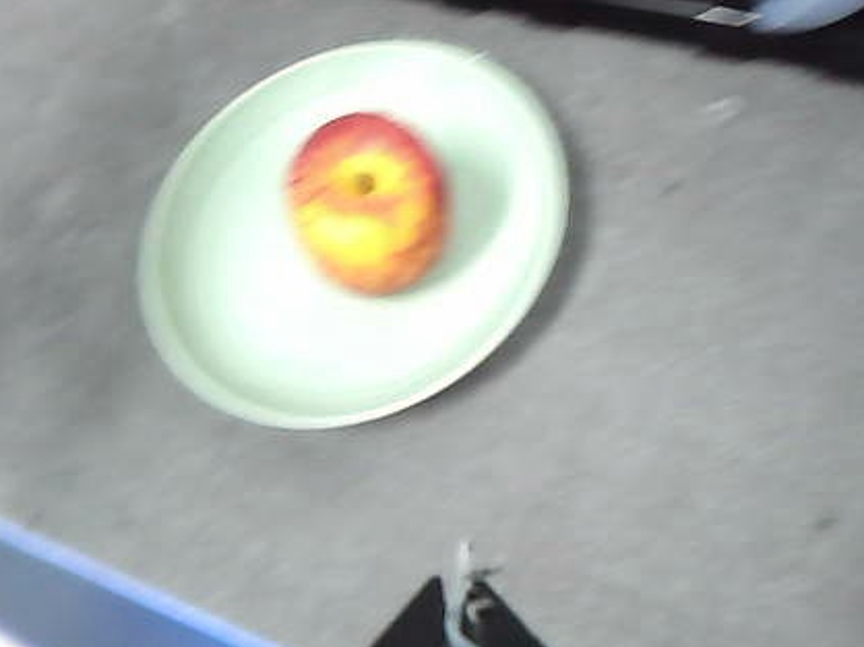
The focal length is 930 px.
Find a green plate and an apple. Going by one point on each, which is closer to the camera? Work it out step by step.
Green plate: pixel (269, 342), depth ≈ 44.1 cm
Apple: pixel (366, 187), depth ≈ 39.0 cm
Compare the depths: 39.0 < 44.1
Closer to the camera: apple
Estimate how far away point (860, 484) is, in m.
0.361
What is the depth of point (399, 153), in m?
0.386
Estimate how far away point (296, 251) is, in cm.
45.9
